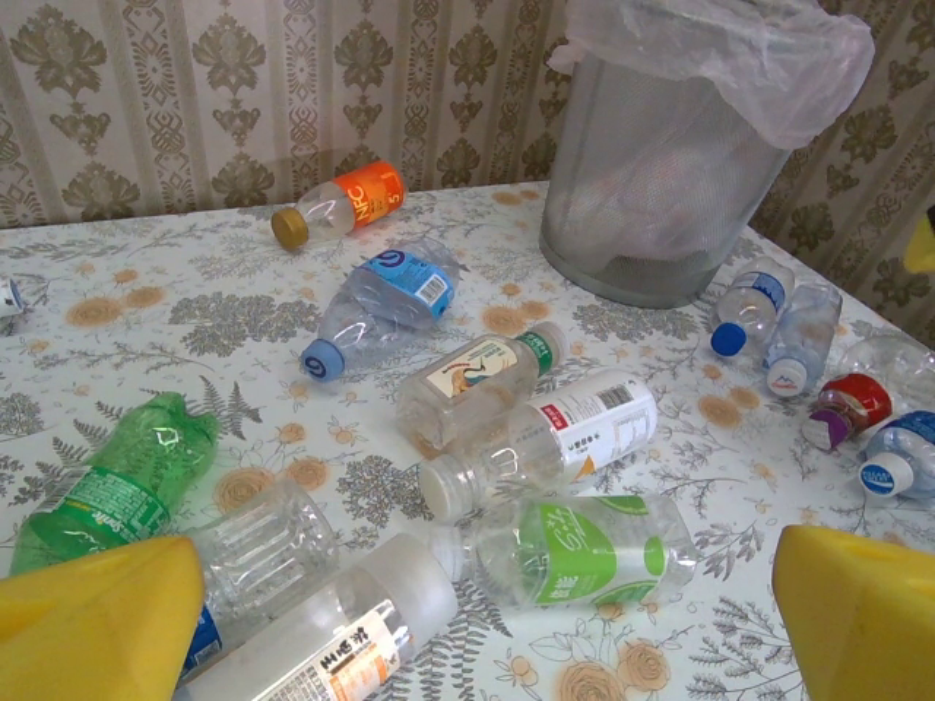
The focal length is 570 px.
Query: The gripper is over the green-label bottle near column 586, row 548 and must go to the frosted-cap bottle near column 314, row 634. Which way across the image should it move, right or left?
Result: Left
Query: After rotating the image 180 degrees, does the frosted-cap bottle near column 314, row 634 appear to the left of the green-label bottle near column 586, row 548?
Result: No
